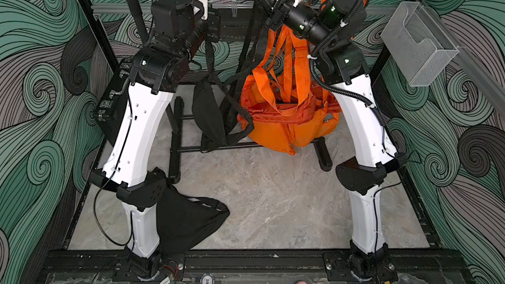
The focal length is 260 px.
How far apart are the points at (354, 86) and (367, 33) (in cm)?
72.0
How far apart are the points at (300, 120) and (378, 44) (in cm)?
67.3
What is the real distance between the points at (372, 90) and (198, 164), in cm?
66.8
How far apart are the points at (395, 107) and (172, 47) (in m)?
1.015
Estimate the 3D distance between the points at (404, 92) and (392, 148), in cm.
65.5
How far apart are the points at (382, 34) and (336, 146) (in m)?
0.471
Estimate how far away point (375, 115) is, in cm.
50.0
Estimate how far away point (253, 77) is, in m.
0.766
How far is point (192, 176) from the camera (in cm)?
94.0
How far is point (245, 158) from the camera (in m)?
0.993
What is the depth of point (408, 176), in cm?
99.1
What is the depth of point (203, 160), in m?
0.986
